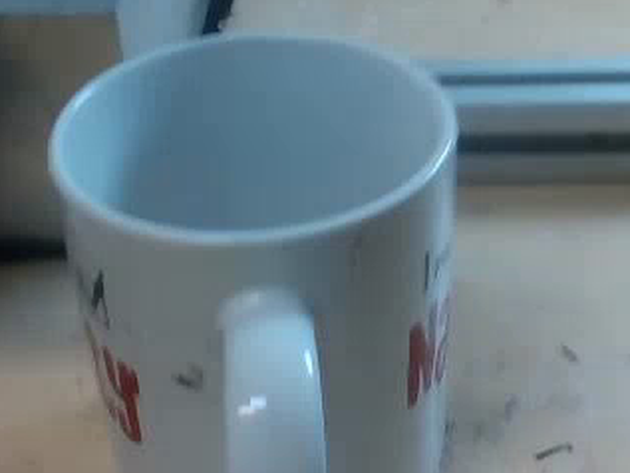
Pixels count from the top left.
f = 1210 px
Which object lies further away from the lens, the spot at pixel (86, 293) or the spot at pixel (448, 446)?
The spot at pixel (448, 446) is further away.
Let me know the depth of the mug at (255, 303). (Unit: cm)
Its depth is about 21.9 centimeters.
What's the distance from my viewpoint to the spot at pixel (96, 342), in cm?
25.4 centimeters or so.
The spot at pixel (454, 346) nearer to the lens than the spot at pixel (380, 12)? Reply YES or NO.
YES
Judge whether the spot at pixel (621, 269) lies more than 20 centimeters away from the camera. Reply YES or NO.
YES
